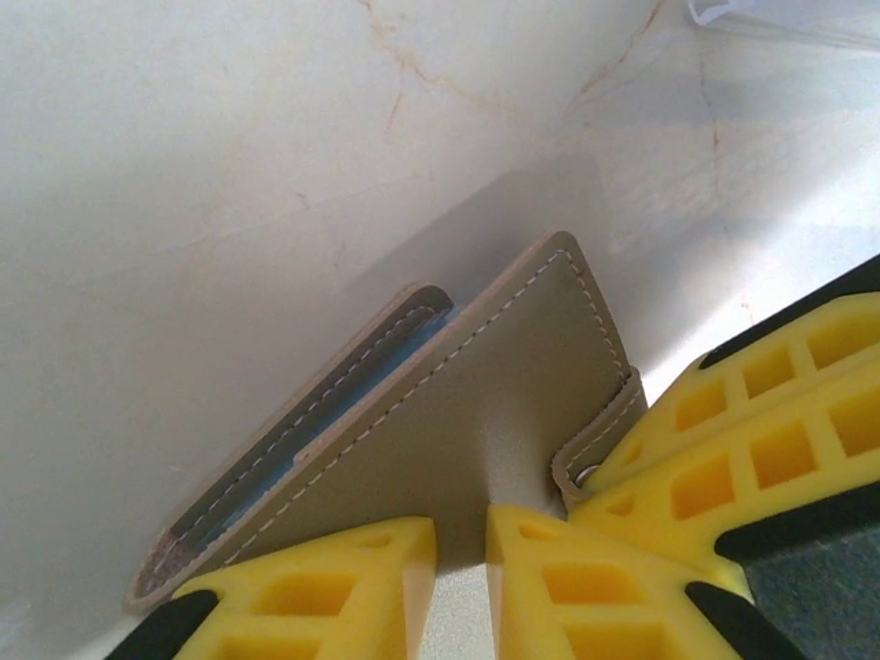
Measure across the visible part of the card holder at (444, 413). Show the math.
Real size ≈ 8.6 cm
Opposite edges: (143, 609), (612, 322)
Size in the image = √((612 − 143)² + (609 − 322)²) = 550 px
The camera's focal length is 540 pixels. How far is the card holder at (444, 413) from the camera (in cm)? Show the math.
Distance from the camera = focal length × real size ÷ size in the image = 540 × 8.6 ÷ 550 = 8.4 cm
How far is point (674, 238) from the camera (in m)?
0.127
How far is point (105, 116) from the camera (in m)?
0.067
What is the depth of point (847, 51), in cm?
14.4
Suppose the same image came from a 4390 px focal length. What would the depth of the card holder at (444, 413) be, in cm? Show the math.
Distance from the camera = focal length × real size ÷ size in the image = 4390 × 8.6 ÷ 550 = 68.6 cm
